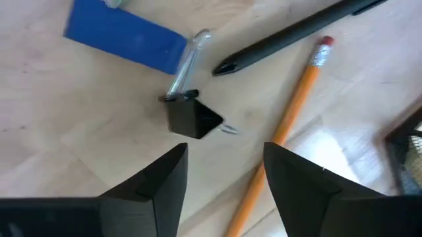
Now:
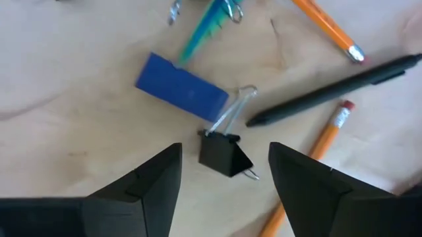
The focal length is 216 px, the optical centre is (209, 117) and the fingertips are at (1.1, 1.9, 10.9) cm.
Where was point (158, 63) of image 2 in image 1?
[88, 3]
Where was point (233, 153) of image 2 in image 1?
[195, 110]
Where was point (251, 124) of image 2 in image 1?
[218, 72]
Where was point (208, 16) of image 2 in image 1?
out of view
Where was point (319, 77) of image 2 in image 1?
[292, 10]
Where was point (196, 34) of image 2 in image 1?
out of view
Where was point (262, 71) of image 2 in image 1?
[222, 8]
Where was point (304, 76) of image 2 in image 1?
[274, 10]
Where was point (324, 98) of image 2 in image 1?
[300, 34]
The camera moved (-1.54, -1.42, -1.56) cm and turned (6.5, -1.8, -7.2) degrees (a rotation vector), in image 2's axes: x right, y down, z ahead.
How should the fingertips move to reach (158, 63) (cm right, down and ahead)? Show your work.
Match in image 1: (88, 3)
Lens distortion: small
Corrected for the turn = (88, 3) rotated by (-6.5, 1.8, 7.2) degrees = (116, 22)
Disparity in x = 116 − 158 = -42 px
Pixels from centre = 116 − 209 = -93 px
Depth = (focal length × move right − pixels from centre × move ahead) / disparity = (216 × (-1.54) − (-93) × (-1.56)) / (-42) = (-332.64 − 145.08) / (-42) = -477.72 / (-42) = 11.4 cm
Right of the camera = (x − centre x) × depth / focal length = (158 − 209) × 11.4 / 216 = -2.7 cm
Down from the camera = (y − centre y) × depth / focal length = (63 − 117) × 11.4 / 216 = -2.9 cm
Offset = (right, down, depth) − fingertips = (-2.7, -2.9, 11.4) − (1.1, 1.9, 10.9) = (-3.8, -4.8, 0.5) cm
Between the fingers? no
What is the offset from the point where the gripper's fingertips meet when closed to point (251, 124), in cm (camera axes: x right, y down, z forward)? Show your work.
Match in image 1: (218, 72)
Lens distortion: small
Corrected for the turn = (218, 72) rotated by (-6.5, 1.8, 7.2) degrees = (229, 99)
Disparity in y = 99 − 124 = -25 px
Pixels from centre = 99 − 117 = -18 px
Depth = (focal length × move down − pixels from centre × move ahead) / disparity = (216 × (-1.42) − (-18) × (-1.56)) / (-25) = (-306.72 − 28.08) / (-25) = -334.8 / (-25) = 13.4 cm
Right of the camera = (x − centre x) × depth / focal length = (251 − 209) × 13.4 / 216 = 2.6 cm
Down from the camera = (y − centre y) × depth / focal length = (124 − 117) × 13.4 / 216 = 0.4 cm
Offset = (right, down, depth) − fingertips = (2.6, 0.4, 13.4) − (1.1, 1.9, 10.9) = (1.5, -1.5, 2.5) cm
Between the fingers? no
